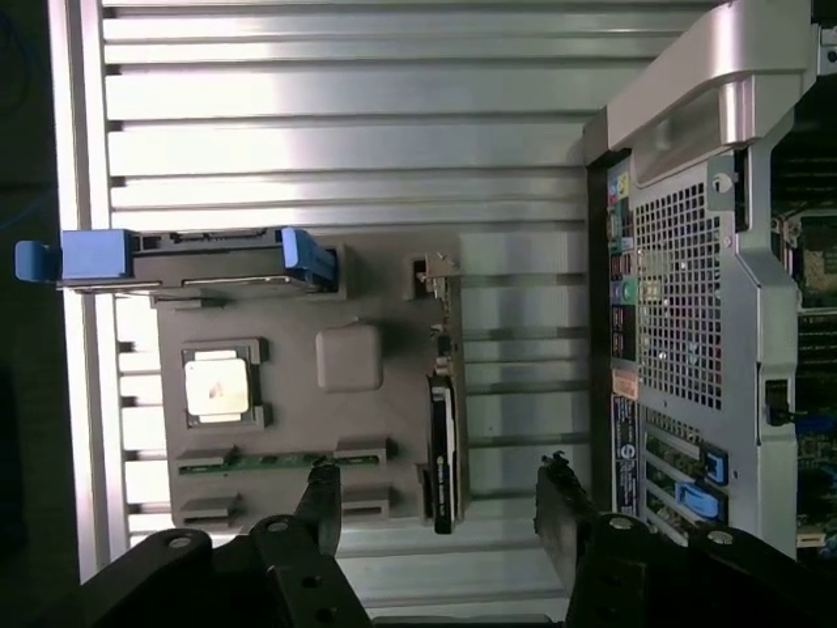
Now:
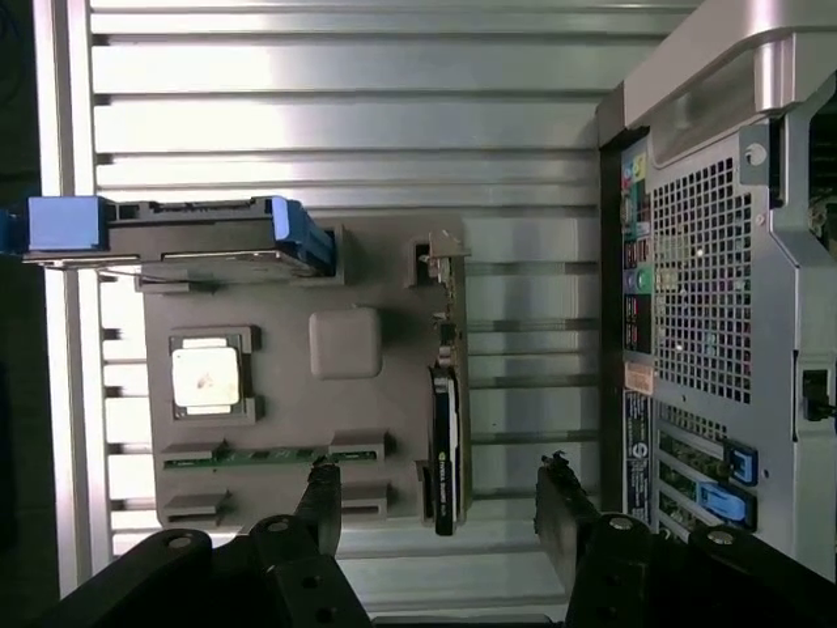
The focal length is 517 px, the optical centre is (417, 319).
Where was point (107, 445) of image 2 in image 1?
[124, 452]
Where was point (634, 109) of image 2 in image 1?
[617, 133]
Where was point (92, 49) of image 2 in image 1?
[105, 78]
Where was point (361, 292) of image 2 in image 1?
[363, 305]
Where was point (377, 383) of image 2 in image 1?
[378, 393]
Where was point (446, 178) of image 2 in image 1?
[442, 196]
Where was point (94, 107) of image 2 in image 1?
[108, 133]
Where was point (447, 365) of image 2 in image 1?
[444, 375]
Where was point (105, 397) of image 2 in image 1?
[121, 406]
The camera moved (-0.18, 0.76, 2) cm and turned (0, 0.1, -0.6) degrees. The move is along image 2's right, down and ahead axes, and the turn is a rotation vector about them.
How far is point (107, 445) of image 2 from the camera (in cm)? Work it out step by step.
Match in image 1: (124, 452)
Lens distortion: small
Without the rotation = (124, 452) rotated by (0, -0.1, 0.6) degrees = (121, 449)
Parallax in x = 121 − 107 = 14 px
Pixels from centre = 121 − 417 = -296 px
Depth = (focal length × move right − pixels from centre × move ahead) / parallax = (517 × (-0.18) − (-296) × 2) / 14 = (-93.06 − (-592)) / 14 = 498.94 / 14 = 35.6 cm
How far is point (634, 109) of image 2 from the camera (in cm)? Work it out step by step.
Match in image 1: (617, 133)
Lens distortion: small
Without the rotation = (617, 133) rotated by (0, -0.1, 0.6) degrees = (618, 135)
Parallax in y = 135 − 109 = 26 px
Pixels from centre = 135 − 319 = -184 px
Depth = (focal length × move down − pixels from centre × move ahead) / parallax = (517 × 0.76 − (-184) × 2) / 26 = (392.92 − (-368)) / 26 = 760.92 / 26 = 29.3 cm
